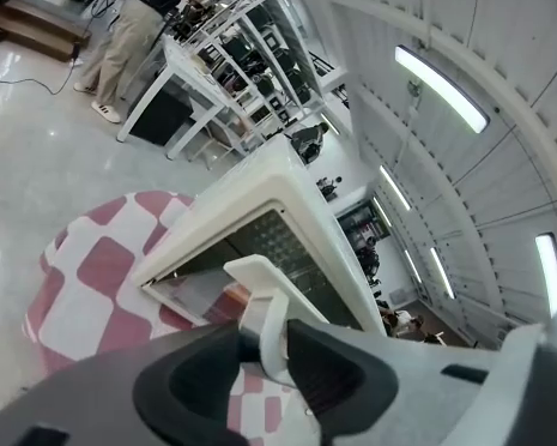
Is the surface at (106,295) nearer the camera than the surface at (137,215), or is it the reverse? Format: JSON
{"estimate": "surface at (106,295)"}

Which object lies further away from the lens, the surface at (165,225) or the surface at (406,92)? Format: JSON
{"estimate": "surface at (406,92)"}

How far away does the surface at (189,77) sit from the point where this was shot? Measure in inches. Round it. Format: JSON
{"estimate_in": 37}

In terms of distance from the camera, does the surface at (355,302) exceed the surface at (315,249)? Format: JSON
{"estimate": true}

